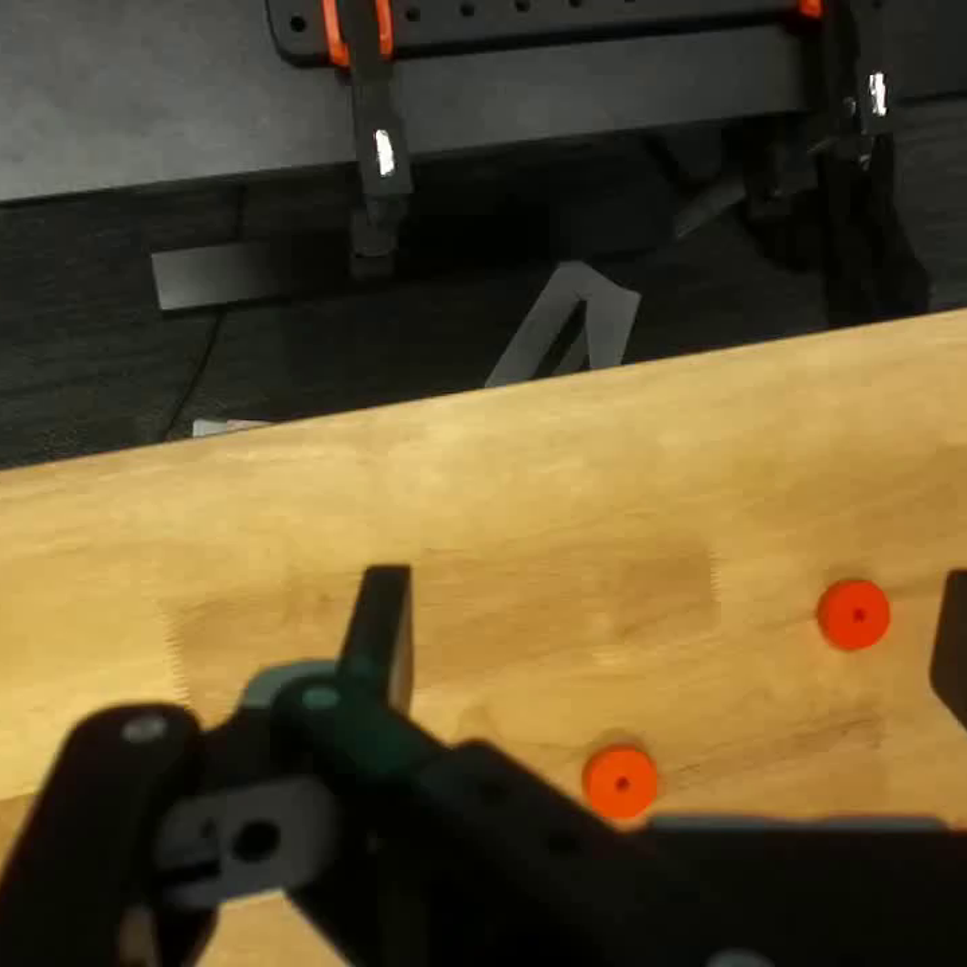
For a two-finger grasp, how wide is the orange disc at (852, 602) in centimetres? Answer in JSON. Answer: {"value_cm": 3.8}
